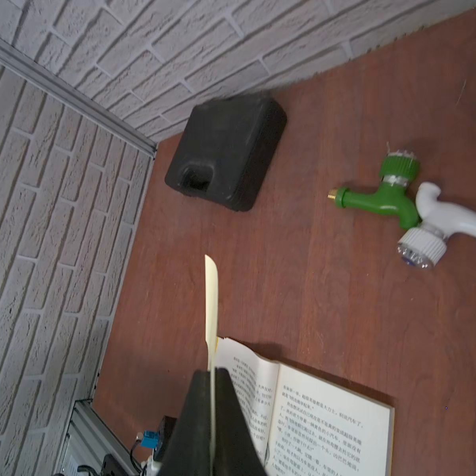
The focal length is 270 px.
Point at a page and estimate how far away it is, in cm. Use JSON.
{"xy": [329, 430], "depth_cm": 31.3}
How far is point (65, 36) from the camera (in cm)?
57.0
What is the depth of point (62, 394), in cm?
71.1
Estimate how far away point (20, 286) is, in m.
0.650
